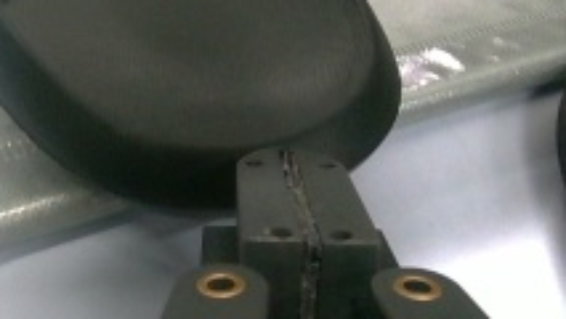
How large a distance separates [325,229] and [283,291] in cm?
1.0

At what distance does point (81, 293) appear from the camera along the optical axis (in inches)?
4.84

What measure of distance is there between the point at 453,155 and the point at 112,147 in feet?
0.309

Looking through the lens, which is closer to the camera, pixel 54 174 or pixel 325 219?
pixel 325 219

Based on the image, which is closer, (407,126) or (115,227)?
(115,227)

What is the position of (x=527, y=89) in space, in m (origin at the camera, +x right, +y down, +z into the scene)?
(0.073, -0.021, 0.180)

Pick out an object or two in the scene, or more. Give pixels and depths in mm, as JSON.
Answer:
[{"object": "dark slipper", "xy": [150, 30], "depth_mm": 127}]

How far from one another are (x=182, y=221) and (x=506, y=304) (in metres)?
0.079

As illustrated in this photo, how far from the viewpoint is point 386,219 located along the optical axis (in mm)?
145

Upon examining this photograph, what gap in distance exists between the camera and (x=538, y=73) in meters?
0.175

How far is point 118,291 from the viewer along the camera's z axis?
0.408 feet

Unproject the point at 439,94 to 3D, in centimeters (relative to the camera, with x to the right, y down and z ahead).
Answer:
(4.3, -1.8, 16.5)

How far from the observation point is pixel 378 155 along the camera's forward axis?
0.158 m

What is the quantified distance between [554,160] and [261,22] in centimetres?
9.1

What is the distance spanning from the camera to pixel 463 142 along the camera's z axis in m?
0.165

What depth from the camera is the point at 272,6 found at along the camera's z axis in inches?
5.37

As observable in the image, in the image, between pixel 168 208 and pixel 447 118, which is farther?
pixel 447 118

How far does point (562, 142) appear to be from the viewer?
15.4 cm
